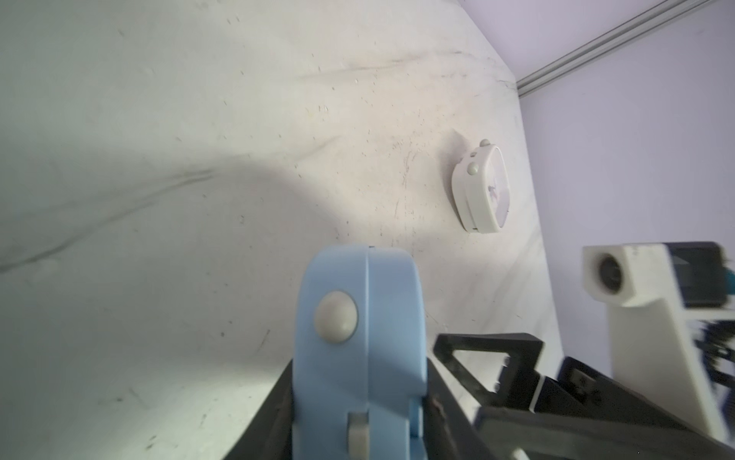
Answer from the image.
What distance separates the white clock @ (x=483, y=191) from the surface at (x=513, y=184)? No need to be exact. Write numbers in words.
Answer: Twenty-eight centimetres.
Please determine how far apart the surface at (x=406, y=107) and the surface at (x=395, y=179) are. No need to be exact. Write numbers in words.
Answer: Nine centimetres.
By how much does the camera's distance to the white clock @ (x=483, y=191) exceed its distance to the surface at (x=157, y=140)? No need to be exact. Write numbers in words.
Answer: Fifteen centimetres.
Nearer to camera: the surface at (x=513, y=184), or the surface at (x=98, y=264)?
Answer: The surface at (x=98, y=264).
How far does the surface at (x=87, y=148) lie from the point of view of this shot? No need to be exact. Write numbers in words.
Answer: Eleven centimetres.
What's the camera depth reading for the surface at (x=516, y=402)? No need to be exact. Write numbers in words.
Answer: Nineteen centimetres.
